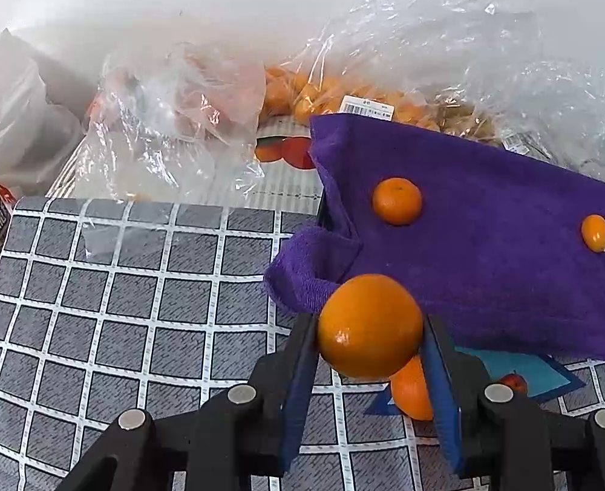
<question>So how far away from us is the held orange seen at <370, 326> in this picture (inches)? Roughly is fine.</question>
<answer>4 inches.</answer>
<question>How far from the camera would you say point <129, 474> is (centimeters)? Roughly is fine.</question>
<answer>6 centimeters.</answer>
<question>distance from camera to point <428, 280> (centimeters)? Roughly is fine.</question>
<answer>27 centimeters.</answer>
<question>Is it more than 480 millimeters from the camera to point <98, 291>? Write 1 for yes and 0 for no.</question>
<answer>0</answer>
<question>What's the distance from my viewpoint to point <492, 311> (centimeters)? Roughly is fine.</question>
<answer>22 centimeters.</answer>
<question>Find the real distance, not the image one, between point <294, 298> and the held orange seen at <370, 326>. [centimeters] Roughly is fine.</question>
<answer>15 centimeters.</answer>
